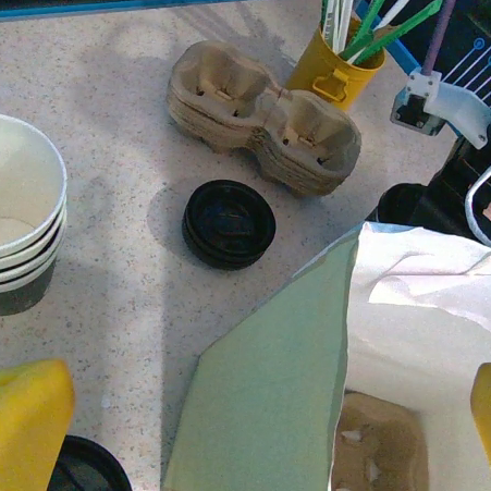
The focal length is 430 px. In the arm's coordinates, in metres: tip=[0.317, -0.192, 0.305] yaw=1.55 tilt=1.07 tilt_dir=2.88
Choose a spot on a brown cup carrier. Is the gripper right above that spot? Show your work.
Brown cup carrier: pixel (224, 80)
Going straight down, the gripper lands at: (124, 454)
Error right in the image ~ 0.038 m
Error up in the image ~ 0.377 m
Image right, in the arm's axes = (cos(yaw), sin(yaw)) = (cos(1.55), sin(1.55)) = (0.021, 1.000)
Image up, in the arm's axes = (-sin(yaw), cos(yaw)) = (-1.000, 0.021)
Move = error right * image right + error up * image up = 0.038 * (0.021, 1.000) + 0.377 * (-1.000, 0.021) = (-0.376, 0.046) m
Target = tip + move = (0.317, -0.192) + (-0.376, 0.046) = (-0.059, -0.146) m
Length of the move = sqrt((-0.376)**2 + 0.046**2) = 0.379 m
Lined up (within 0.02 m)? 0.379 >= 0.02, so no
